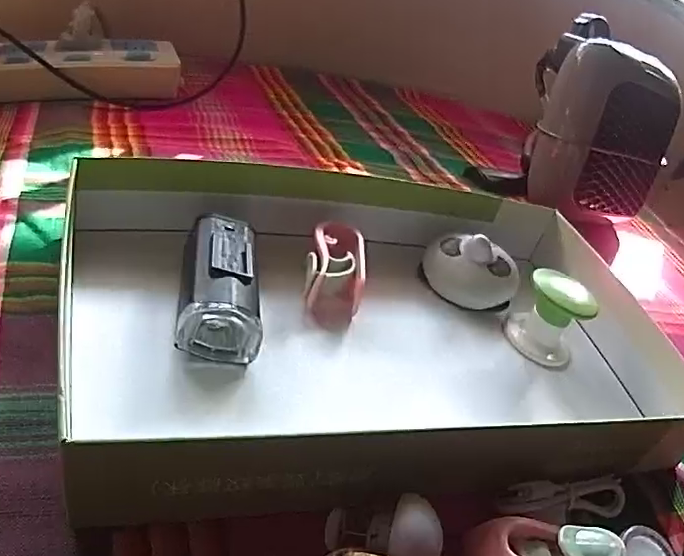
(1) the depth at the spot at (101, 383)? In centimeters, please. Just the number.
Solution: 18.0
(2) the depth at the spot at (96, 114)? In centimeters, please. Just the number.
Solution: 36.2
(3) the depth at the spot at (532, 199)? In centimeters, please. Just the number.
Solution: 41.3
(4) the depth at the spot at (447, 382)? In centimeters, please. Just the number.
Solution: 22.9
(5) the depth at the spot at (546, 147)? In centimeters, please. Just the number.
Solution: 39.2
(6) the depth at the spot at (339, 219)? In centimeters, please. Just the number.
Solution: 28.3
